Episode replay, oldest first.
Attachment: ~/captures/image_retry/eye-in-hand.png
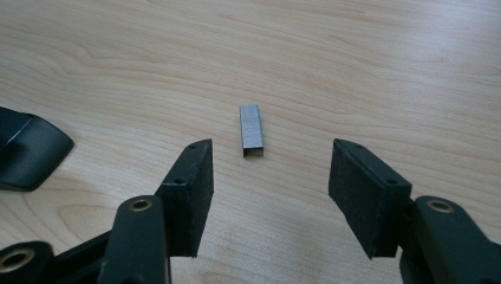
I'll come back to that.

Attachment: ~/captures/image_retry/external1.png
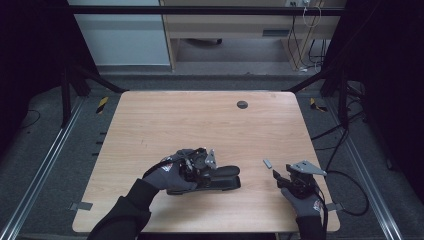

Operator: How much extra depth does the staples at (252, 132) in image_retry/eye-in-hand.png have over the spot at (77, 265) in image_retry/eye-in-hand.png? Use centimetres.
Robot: About 10.2 cm
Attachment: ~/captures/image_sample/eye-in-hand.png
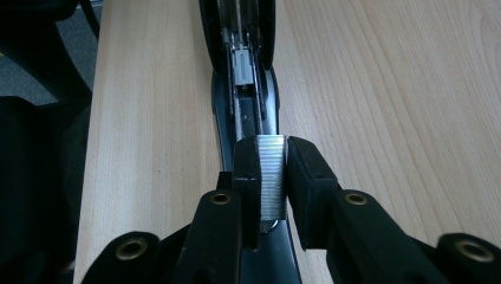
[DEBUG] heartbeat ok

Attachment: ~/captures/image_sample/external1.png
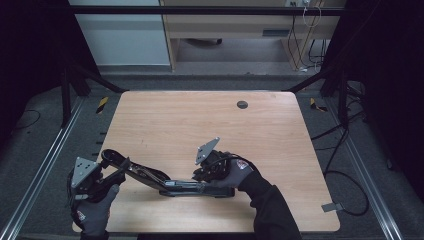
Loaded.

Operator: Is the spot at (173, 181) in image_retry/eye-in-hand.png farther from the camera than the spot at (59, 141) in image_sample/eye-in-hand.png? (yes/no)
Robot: No
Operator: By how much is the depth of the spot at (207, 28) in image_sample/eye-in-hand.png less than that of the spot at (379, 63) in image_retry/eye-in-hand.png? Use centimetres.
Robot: 4.8 cm
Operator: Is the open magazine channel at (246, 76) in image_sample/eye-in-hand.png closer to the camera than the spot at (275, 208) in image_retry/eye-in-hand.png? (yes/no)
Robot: No
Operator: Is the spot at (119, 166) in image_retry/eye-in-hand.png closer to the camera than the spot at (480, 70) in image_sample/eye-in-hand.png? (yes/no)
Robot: Yes
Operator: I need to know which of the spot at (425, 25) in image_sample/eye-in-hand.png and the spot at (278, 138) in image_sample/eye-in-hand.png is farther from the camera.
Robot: The spot at (425, 25) in image_sample/eye-in-hand.png
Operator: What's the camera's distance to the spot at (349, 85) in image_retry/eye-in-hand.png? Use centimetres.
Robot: About 19.9 cm
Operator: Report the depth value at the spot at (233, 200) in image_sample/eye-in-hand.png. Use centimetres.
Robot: About 6.9 cm
